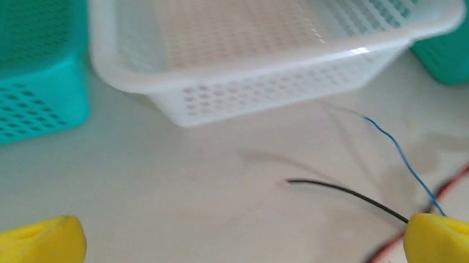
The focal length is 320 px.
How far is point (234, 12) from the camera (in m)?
0.382
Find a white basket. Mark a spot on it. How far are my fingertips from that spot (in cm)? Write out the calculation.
Where the fingertips would meet: pixel (243, 231), depth ≈ 9.4 cm
White basket: pixel (225, 15), depth ≈ 37.9 cm
Forward = object depth − fingertip depth = 37.9 − 9.4 = 28.5 cm
Right of the fingertips ≈ -1.6 cm
Down from the fingertips ≈ -14.7 cm
Total distance = √(forward² + right² + down²) = √(28.5² + (-1.6)² + (-14.7)²) = 32.1 cm
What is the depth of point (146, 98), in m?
0.312
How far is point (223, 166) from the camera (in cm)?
26.9
